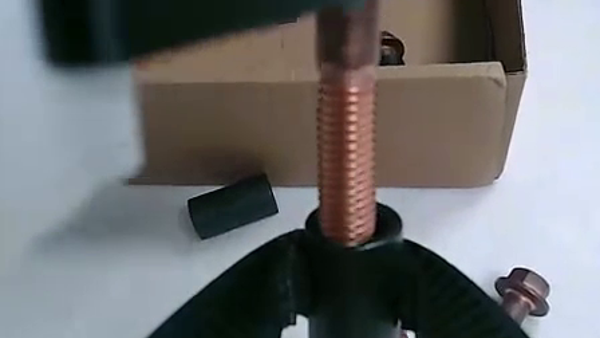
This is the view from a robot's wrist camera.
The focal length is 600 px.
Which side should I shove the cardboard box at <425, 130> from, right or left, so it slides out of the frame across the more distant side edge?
right
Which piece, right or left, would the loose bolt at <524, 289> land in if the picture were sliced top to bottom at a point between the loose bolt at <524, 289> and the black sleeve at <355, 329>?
right
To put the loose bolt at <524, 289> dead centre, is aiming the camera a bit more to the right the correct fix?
yes
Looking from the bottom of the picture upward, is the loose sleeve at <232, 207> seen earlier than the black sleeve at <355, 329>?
no
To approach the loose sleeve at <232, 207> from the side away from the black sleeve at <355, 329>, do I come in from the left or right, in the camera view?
left
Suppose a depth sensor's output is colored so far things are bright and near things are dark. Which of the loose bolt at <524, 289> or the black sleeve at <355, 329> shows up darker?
the black sleeve
